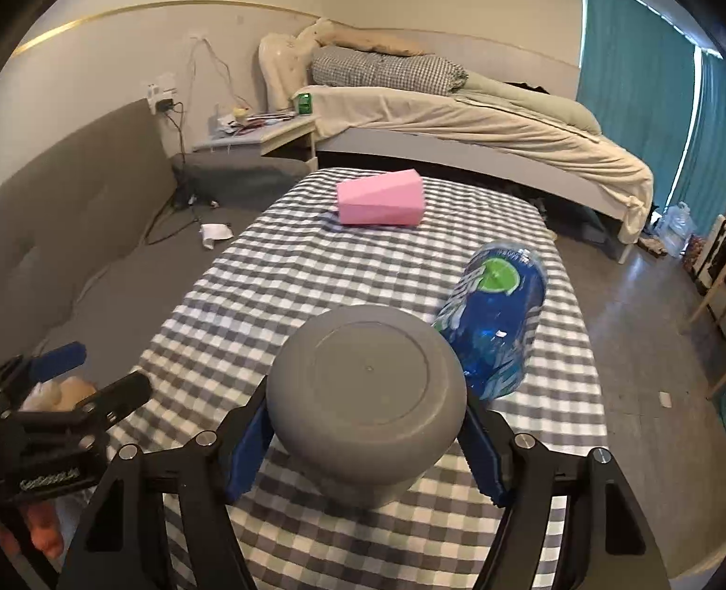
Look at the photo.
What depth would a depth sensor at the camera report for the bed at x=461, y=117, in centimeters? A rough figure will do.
109
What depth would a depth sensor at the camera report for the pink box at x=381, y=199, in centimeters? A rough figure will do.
31
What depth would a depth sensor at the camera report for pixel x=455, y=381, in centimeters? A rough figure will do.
9
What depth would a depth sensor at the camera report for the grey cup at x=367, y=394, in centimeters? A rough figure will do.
8
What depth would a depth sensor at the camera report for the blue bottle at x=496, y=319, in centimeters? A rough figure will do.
15
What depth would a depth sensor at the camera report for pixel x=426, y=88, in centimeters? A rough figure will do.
116
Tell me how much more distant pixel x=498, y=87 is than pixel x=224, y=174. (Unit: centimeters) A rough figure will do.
52
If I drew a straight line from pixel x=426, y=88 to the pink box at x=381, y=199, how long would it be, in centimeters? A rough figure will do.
130
